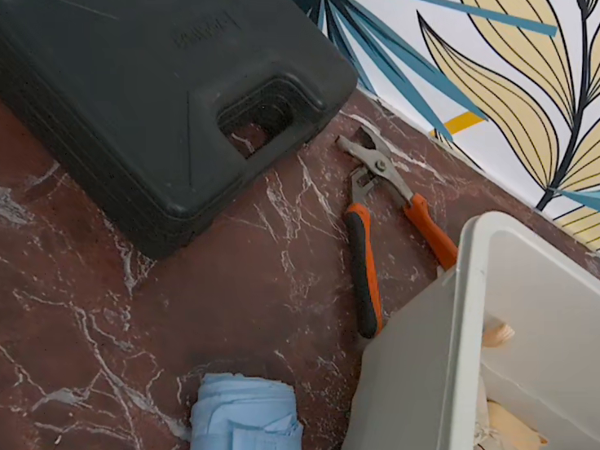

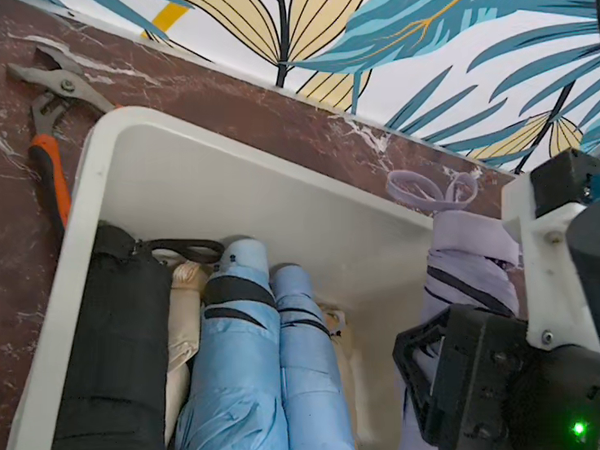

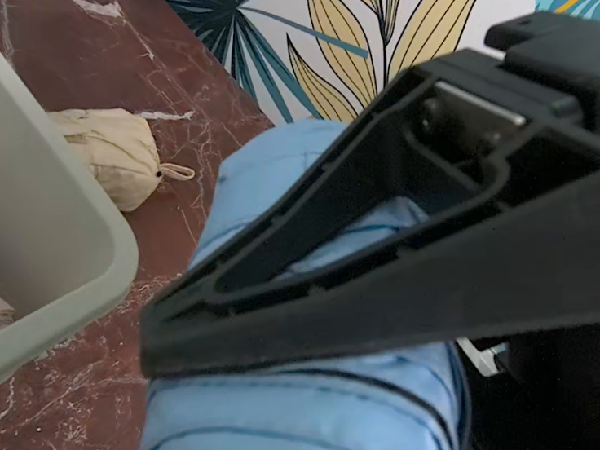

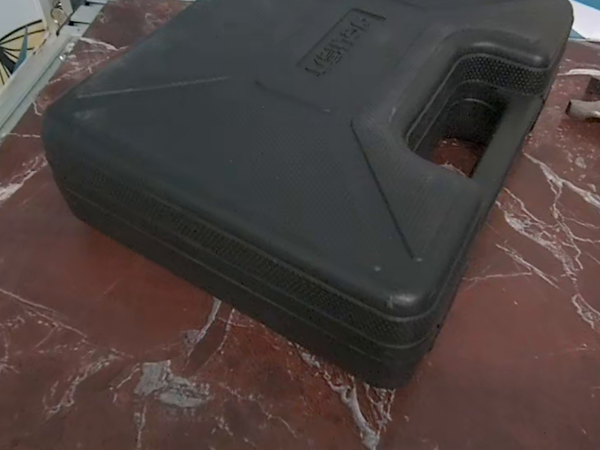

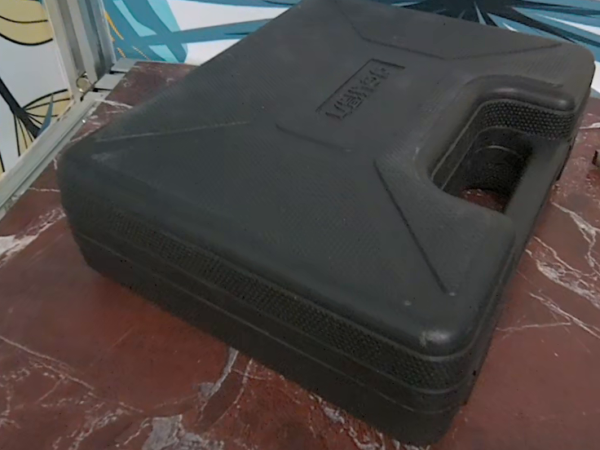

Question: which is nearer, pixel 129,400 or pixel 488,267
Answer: pixel 488,267

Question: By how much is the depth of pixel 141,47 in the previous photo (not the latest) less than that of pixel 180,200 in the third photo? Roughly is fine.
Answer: 26 cm

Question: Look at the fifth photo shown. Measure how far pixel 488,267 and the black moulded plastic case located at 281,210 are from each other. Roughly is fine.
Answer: 8 cm

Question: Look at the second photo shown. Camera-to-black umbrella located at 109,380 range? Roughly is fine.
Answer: 26 cm

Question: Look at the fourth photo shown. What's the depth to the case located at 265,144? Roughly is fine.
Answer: 23 cm

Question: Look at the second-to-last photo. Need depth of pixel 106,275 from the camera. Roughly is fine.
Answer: 26 cm

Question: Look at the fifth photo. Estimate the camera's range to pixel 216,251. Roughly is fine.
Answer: 20 cm

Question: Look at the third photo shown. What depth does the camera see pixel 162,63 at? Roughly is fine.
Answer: 64 cm

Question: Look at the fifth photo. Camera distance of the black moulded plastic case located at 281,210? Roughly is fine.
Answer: 21 cm

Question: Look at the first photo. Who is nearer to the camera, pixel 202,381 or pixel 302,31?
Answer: pixel 202,381

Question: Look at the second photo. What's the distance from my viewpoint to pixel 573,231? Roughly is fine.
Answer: 18 cm

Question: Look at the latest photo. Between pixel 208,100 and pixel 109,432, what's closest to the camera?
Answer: pixel 109,432

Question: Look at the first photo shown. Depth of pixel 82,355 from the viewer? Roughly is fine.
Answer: 31 cm

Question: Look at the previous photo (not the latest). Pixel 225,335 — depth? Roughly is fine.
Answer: 24 cm

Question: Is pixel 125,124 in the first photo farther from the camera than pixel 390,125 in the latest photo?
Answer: yes

